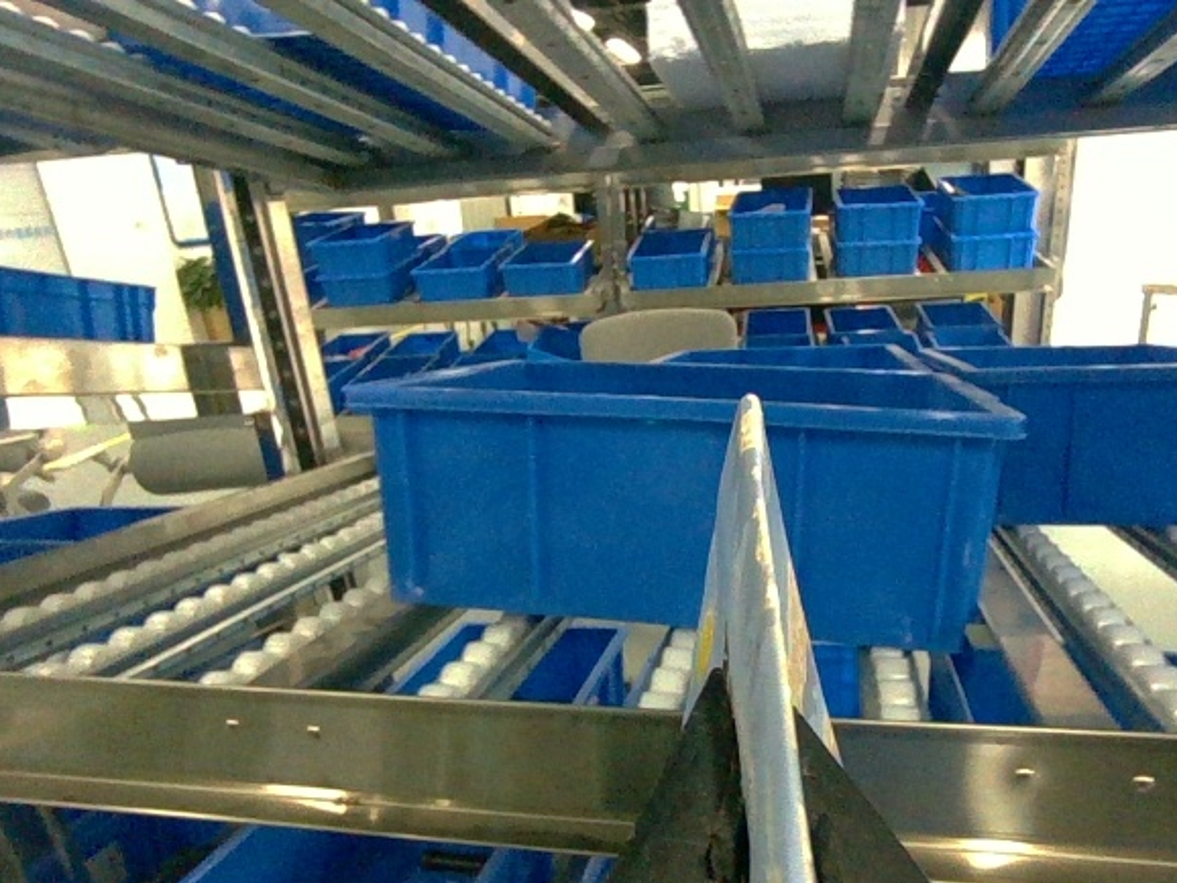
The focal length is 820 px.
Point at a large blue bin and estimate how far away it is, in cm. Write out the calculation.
Location: (552, 487)
Edges: (379, 462), (990, 517)
Apparent span = √((990 - 379)² + (517 - 462)²) = 613 px
Physical span ≈ 44.0 cm
Depth = focal length · physical span / apparent span = 820 · 44.0 / 613 = 58.9 cm
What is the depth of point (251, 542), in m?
1.04
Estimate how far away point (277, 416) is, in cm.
129.4
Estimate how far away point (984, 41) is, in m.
0.96
